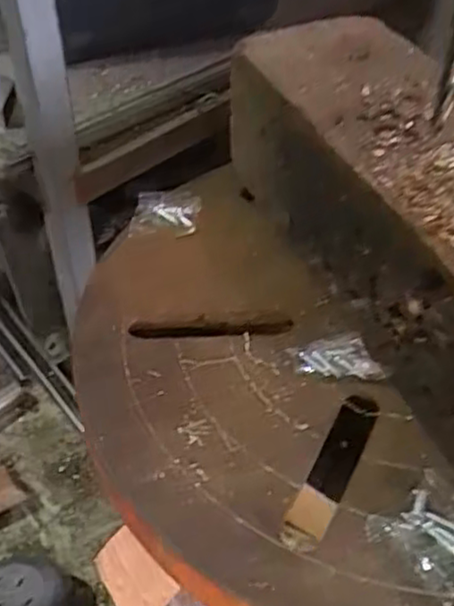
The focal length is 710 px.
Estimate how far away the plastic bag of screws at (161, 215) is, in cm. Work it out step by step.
Edge pixels: (134, 211), (200, 211)
Physical span ≈ 3.7 cm
Span in pixels = 200 − 134 = 66 px
Distance = focal length × physical span / span in pixels = 710 × 3.7 / 66 = 39.8 cm
